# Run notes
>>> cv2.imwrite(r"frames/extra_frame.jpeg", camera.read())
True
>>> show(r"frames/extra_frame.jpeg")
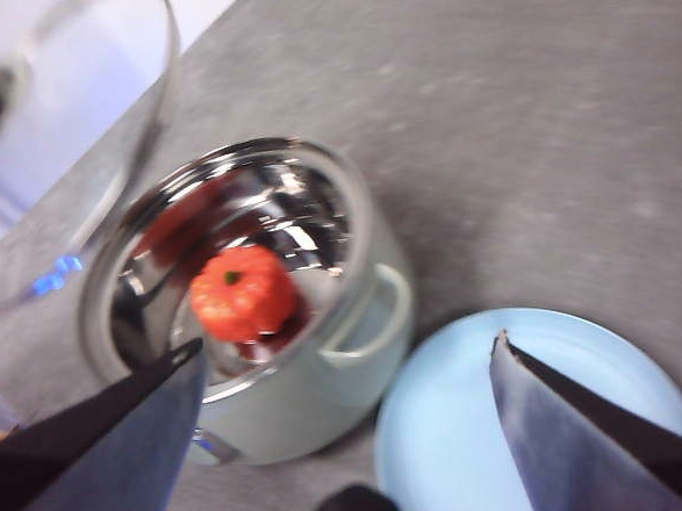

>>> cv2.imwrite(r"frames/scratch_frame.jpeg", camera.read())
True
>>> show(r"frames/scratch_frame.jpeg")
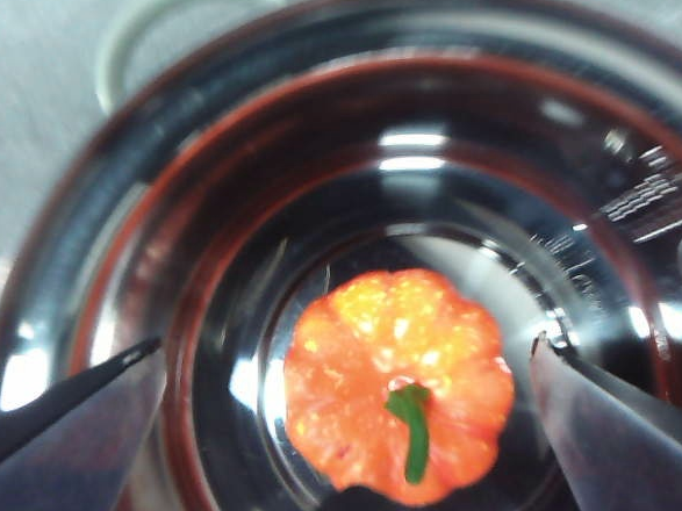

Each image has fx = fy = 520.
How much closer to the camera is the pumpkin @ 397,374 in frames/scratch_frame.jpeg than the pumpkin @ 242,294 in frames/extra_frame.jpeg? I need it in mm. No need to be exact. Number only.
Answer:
238
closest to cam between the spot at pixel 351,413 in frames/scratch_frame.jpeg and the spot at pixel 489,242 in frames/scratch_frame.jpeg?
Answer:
spot at pixel 351,413 in frames/scratch_frame.jpeg
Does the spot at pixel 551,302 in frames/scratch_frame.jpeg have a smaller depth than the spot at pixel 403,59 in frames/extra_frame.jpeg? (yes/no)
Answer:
Yes.
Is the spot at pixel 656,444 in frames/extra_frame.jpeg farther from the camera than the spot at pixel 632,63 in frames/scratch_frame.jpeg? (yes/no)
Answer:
No.
